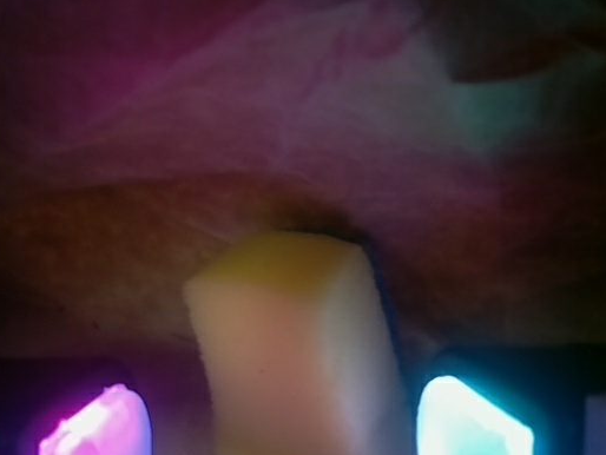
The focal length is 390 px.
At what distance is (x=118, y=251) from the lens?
0.097 m

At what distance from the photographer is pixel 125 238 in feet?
0.320

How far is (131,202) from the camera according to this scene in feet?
0.321

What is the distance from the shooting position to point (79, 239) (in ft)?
0.317

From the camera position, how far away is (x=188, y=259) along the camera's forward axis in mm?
98

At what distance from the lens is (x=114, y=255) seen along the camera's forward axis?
97 millimetres

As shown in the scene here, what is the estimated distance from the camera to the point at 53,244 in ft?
0.315

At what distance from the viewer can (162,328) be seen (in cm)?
9.7
